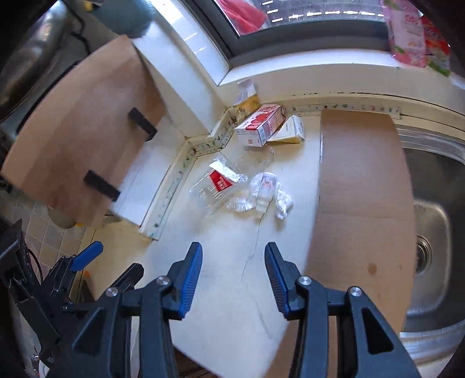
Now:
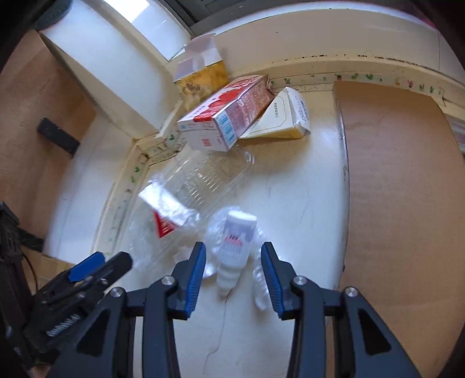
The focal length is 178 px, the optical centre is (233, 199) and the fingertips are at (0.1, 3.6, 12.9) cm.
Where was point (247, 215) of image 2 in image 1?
[273, 174]
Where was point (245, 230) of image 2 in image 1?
[272, 180]
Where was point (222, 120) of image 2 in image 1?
[260, 130]
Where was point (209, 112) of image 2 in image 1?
[253, 126]
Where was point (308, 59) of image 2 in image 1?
[307, 95]
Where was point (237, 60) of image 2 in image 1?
[263, 92]
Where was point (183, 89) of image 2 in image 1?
[237, 111]
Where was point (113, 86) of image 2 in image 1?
[183, 98]
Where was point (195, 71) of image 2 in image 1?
[243, 100]
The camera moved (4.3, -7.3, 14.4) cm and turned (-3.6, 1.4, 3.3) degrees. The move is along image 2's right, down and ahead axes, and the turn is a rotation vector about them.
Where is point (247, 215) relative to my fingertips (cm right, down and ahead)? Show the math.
Same point in image 1: (273, 174)
Lens distortion: small
Without the rotation = (273, 174) rotated by (3.6, -1.4, -3.3) degrees = (267, 160)
Disparity in y = 160 - 215 = -55 px
Pixels from centre = 160 - 199 = -39 px
Depth = (focal length * move down - pixels from centre * move ahead) / disparity = (178 * (-7.3) - (-39) * 14.4) / (-55) = (-1299.4 - (-561.6)) / (-55) = -737.8 / (-55) = 13.4 cm
Right of the camera = (x - centre x) * depth / focal length = (247 - 233) * 13.4 / 178 = 1.1 cm
Down from the camera = (y - centre y) * depth / focal length = (215 - 199) * 13.4 / 178 = 1.2 cm
Offset = (right, down, depth) - fingertips = (1.1, 1.2, 13.4) - (0.1, 3.6, 12.9) = (1.0, -2.4, 0.5) cm
Would the fingertips close on that exact spot? no
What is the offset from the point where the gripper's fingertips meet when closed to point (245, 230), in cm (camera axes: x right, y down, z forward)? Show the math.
Same point in image 1: (272, 180)
Lens distortion: small
Without the rotation = (272, 180) rotated by (3.6, -1.4, -3.3) degrees = (266, 167)
Disparity in y = 167 - 230 = -63 px
Pixels from centre = 167 - 199 = -32 px
Depth = (focal length * move down - pixels from centre * move ahead) / disparity = (178 * (-7.3) - (-32) * 14.4) / (-63) = (-1299.4 - (-460.8)) / (-63) = -838.6 / (-63) = 13.3 cm
Right of the camera = (x - centre x) * depth / focal length = (245 - 233) * 13.3 / 178 = 0.9 cm
Down from the camera = (y - centre y) * depth / focal length = (230 - 199) * 13.3 / 178 = 2.3 cm
Offset = (right, down, depth) - fingertips = (0.9, 2.3, 13.3) - (0.1, 3.6, 12.9) = (0.8, -1.3, 0.4) cm
Would the fingertips close on that exact spot? maybe
